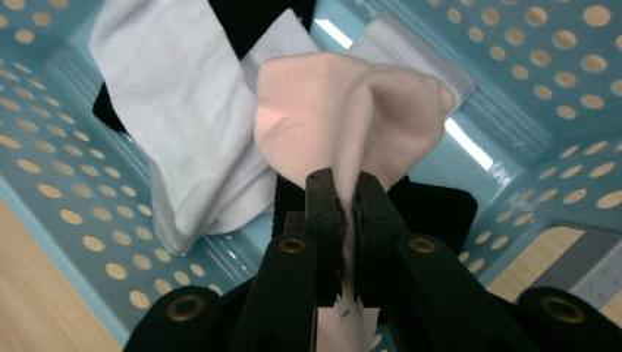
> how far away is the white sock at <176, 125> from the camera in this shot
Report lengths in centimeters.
17.8 centimeters
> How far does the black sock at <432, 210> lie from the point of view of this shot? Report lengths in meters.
0.161 meters
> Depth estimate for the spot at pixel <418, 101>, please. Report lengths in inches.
4.4 inches
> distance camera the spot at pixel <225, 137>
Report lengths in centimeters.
16.3 centimeters
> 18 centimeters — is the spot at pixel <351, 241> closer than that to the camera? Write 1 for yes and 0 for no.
1
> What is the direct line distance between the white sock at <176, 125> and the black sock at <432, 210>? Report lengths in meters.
0.145 meters
